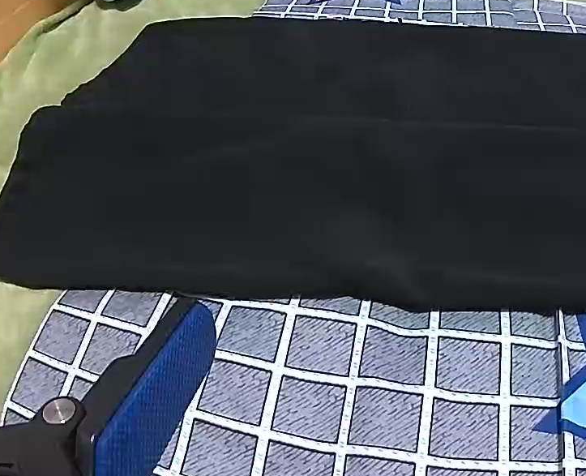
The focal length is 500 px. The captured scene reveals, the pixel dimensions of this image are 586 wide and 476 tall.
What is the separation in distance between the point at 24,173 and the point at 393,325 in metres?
0.332

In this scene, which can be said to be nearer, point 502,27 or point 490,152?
point 490,152

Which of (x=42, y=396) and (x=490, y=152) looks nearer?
(x=42, y=396)

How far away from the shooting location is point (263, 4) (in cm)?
63.1

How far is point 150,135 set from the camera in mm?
409

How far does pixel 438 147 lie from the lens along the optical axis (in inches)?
14.22

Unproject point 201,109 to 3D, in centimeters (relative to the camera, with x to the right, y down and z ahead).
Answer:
(-8.8, -11.4, 44.4)

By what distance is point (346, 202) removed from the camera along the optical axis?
0.346m

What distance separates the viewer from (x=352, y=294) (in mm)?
306

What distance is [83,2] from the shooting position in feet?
2.274

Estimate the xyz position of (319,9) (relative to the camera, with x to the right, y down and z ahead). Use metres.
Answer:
(0.024, -0.286, 0.584)

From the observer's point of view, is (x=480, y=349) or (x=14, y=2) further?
(x=14, y=2)

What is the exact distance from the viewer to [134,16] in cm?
65.0

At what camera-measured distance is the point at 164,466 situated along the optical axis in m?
0.247

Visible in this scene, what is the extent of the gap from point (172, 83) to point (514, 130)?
0.335 m

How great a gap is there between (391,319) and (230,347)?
0.097 metres

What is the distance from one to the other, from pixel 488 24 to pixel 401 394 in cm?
47.0

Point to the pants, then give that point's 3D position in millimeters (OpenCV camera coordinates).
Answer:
(431, 159), at (103, -58, 356)
